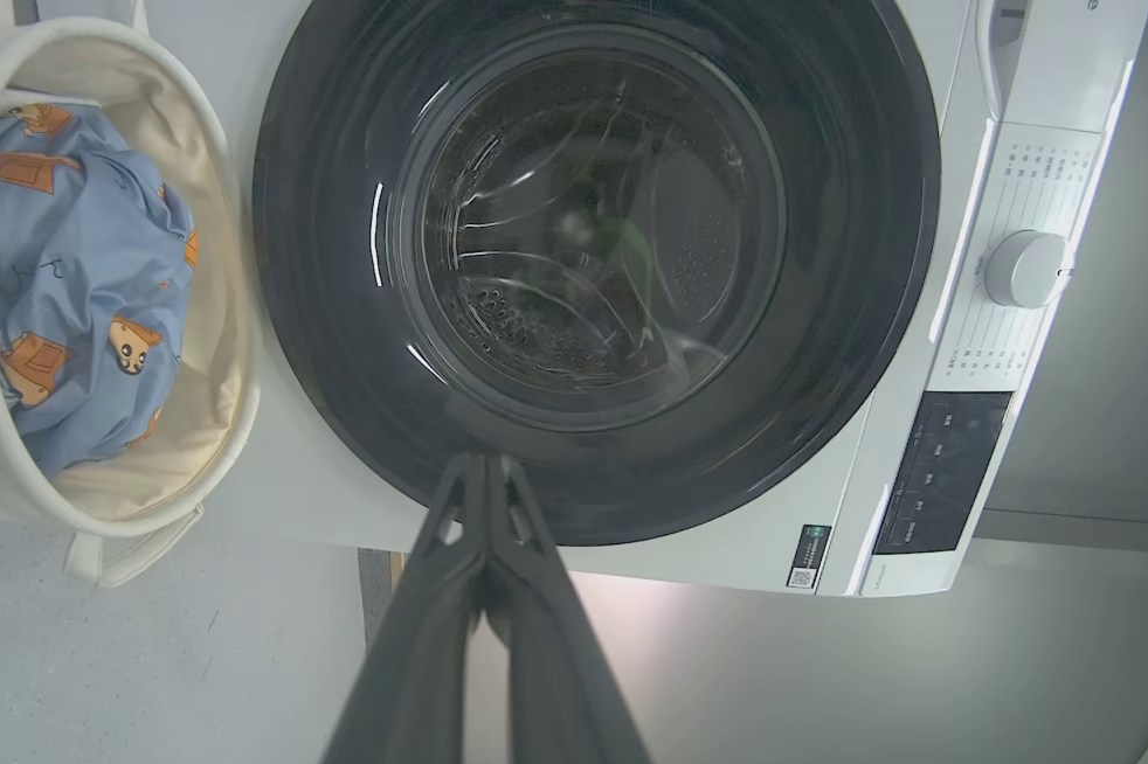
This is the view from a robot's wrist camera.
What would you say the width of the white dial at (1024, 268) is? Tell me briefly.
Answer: About 55 mm across.
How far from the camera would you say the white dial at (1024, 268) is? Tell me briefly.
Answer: Around 417 mm.
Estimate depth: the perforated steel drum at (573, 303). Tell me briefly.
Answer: Approximately 494 mm.
